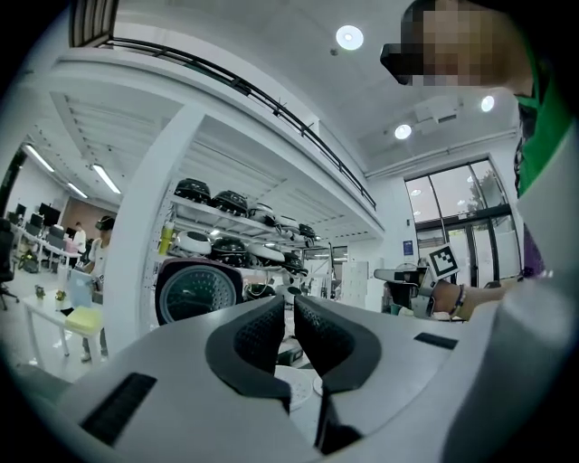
<question>Does pixel (230, 215) appear deeper in the image than the lid near (188, 295)? Write 1 for yes and 0 for no.</question>
<answer>1</answer>
<question>Measure the lid near (188, 295) to pixel (343, 161), straight line. In feet, please.</question>
<answer>about 14.8 feet</answer>
<question>In this picture, how far from the camera is pixel (220, 153) in feet?</question>
<answer>about 5.5 feet</answer>
<question>Which is further off, pixel (379, 124) or pixel (232, 176)?</question>
<answer>pixel (379, 124)</answer>
<question>In this picture, how far from the camera is pixel (313, 215) in feet?</question>
<answer>about 12.2 feet</answer>
